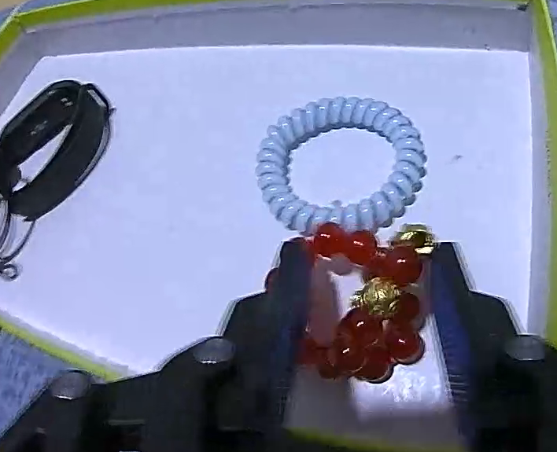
the point at x=384, y=240 depth value: 0.144 m.
the point at x=263, y=148 camera range: 0.164 m.
the point at x=384, y=240 → the point at x=263, y=148 length: 0.052 m.
foreground pick, the point at x=549, y=261 vs the point at x=12, y=237: The point at x=549, y=261.
the point at x=154, y=36/the point at x=362, y=353 closer to camera: The point at x=362, y=353.
the point at x=282, y=33 depth value: 0.194 m.
